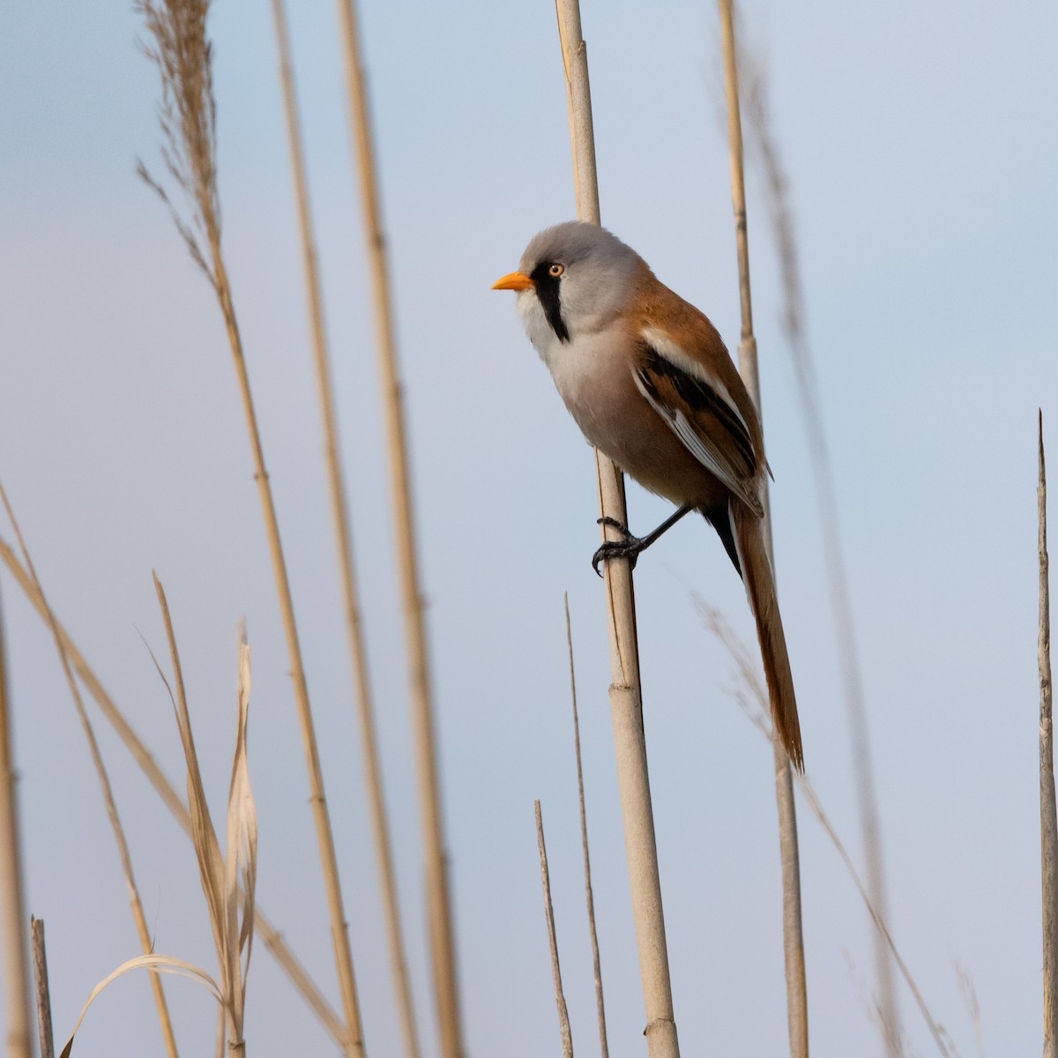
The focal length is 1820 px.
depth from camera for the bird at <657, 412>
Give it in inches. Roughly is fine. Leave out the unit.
17
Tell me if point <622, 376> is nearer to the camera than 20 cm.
No
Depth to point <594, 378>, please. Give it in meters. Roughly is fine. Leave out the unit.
0.44
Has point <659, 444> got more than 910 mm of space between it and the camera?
No
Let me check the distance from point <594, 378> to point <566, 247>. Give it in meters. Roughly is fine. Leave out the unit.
0.03
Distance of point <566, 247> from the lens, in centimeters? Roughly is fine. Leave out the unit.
43
